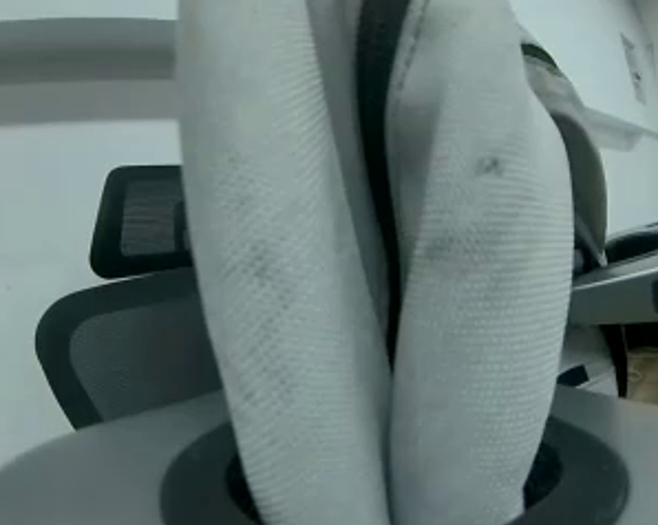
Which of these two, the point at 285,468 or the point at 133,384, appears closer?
the point at 285,468

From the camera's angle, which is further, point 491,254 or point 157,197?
point 157,197

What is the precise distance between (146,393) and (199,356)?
0.100m

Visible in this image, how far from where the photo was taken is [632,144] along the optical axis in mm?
1673

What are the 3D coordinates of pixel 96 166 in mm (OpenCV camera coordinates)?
(-490, -180, 617)

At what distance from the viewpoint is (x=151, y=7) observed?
1.555ft

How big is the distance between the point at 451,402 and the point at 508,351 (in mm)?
15

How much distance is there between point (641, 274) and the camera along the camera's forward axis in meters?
0.125

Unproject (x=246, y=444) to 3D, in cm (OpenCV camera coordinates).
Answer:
(-1.7, 3.7, 6.6)

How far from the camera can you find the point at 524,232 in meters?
0.056

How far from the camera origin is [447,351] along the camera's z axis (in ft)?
0.209

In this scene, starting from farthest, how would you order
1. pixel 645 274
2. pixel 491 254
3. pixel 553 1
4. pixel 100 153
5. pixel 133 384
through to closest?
1. pixel 553 1
2. pixel 100 153
3. pixel 133 384
4. pixel 645 274
5. pixel 491 254

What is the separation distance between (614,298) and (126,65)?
876 millimetres

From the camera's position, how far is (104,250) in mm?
426

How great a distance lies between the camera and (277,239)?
0.059 meters

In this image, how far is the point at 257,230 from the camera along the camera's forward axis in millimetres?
59

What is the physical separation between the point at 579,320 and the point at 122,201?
1.774ft

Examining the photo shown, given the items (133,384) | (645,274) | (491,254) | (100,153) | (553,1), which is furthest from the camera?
(553,1)

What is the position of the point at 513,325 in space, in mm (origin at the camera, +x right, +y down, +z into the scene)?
(35, 13, 59)

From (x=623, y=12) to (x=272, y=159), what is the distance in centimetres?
329.7

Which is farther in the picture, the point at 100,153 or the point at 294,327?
the point at 100,153

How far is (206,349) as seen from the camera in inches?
21.27

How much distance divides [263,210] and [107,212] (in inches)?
18.65
